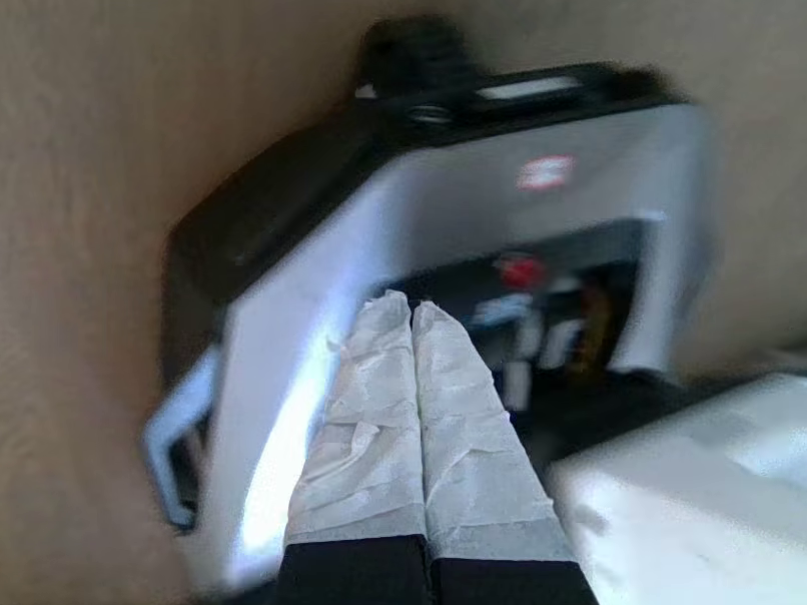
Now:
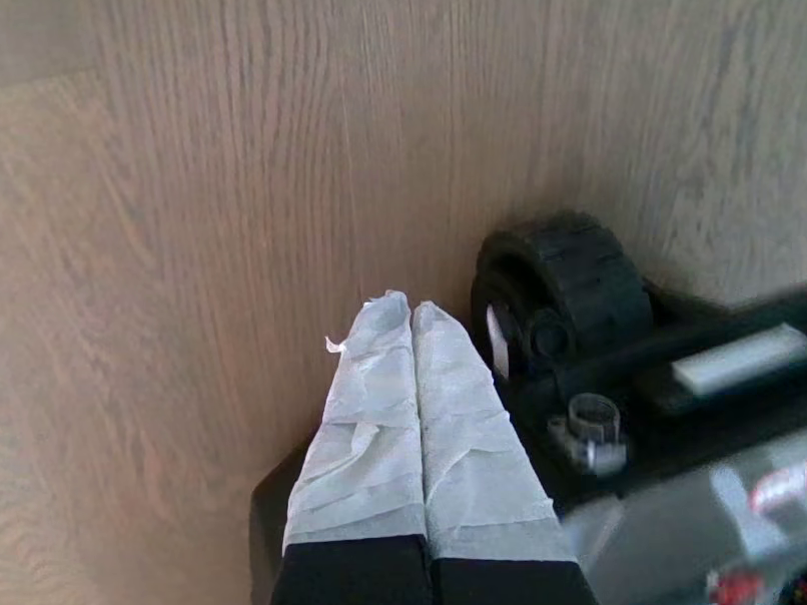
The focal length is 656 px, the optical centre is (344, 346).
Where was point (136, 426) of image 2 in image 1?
[69, 168]
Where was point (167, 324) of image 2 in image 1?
[102, 72]
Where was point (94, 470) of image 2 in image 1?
[29, 206]
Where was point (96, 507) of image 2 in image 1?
[27, 245]
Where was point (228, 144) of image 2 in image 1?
out of view
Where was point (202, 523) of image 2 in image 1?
[118, 277]
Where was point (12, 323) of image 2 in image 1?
out of view
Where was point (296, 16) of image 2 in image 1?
out of view
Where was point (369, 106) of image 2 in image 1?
out of view
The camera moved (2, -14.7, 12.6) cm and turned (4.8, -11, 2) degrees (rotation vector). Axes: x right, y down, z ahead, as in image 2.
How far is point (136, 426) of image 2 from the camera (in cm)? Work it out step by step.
In image 1: (69, 168)
Lens distortion: small
Corrected for the turn = (69, 168) rotated by (-4.8, 11, -2) degrees = (207, 241)
Shift in y = 241 - 426 = -185 px
Pixels from centre = 241 - 346 = -105 px
Depth = (focal length * move down - pixels from centre * move ahead) / shift = (656 * (-14.7) - (-105) * 12.6) / (-185) = (-9643.2 - (-1323)) / (-185) = -8320.2 / (-185) = 45.0 cm
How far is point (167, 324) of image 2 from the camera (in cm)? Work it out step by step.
In image 1: (102, 72)
Lens distortion: small
Corrected for the turn = (102, 72) rotated by (-4.8, 11, -2) degrees = (234, 152)
Shift in y = 152 - 324 = -172 px
Pixels from centre = 152 - 346 = -194 px
Depth = (focal length * move down - pixels from centre * move ahead) / shift = (656 * (-14.7) - (-194) * 12.6) / (-172) = (-9643.2 - (-2444.4)) / (-172) = -7198.8 / (-172) = 41.9 cm
